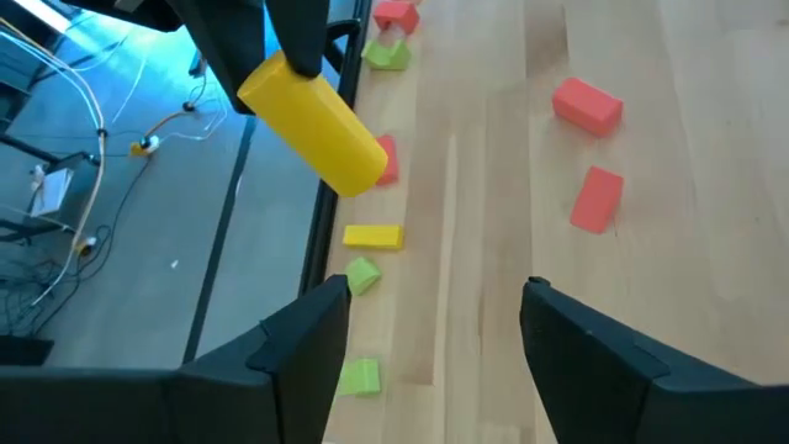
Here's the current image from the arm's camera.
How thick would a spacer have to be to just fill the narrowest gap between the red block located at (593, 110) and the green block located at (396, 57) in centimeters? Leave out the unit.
23.1

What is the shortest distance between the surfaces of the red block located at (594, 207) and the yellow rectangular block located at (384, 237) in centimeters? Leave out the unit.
17.4

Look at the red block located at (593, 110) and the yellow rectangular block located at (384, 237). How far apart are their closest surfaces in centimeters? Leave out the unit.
20.4

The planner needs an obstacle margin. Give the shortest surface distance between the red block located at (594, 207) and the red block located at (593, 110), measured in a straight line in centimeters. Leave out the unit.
5.5

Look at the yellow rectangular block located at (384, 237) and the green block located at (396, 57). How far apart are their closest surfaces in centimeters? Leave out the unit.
24.4

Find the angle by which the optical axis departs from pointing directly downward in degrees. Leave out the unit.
36

